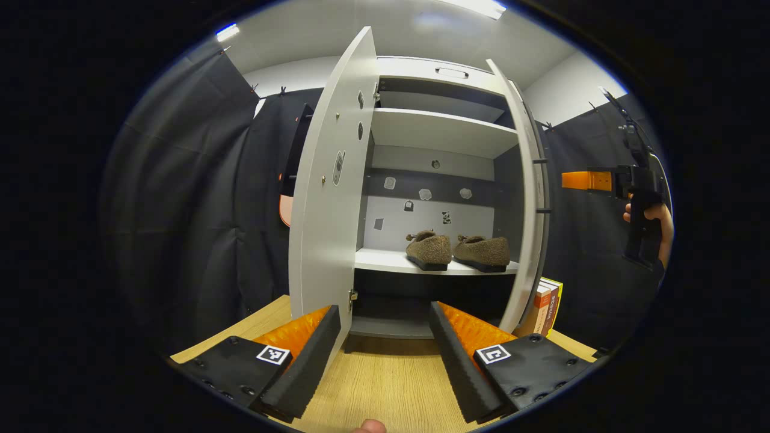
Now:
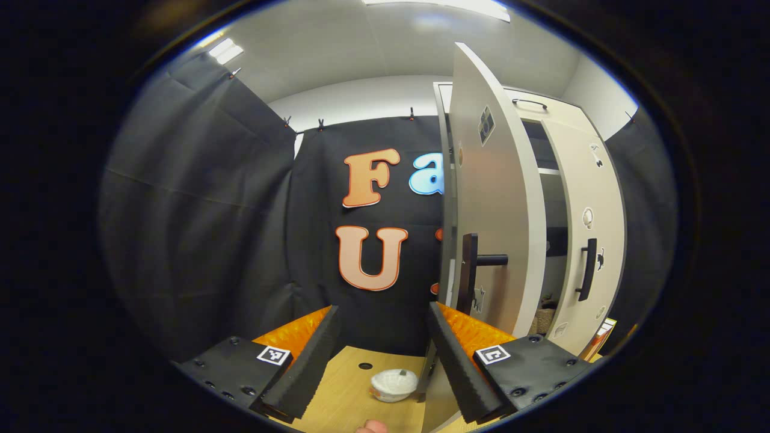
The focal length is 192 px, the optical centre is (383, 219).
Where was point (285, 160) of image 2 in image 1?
[245, 119]
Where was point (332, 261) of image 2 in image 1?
[274, 209]
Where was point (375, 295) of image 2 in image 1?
hidden
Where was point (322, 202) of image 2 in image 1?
[272, 156]
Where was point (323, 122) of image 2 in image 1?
[285, 89]
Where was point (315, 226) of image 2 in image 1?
[262, 177]
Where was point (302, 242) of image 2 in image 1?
[248, 190]
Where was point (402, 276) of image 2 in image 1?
hidden
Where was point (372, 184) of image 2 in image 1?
hidden
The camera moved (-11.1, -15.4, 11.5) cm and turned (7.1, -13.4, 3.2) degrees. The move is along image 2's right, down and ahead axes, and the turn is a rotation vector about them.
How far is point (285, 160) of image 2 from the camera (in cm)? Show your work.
In image 1: (245, 119)
Lens distortion: too large to triangulate
Depth ≈ 89.4 cm
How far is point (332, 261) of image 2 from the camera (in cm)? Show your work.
In image 1: (274, 209)
Lens distortion: too large to triangulate
Depth ≈ 92.1 cm
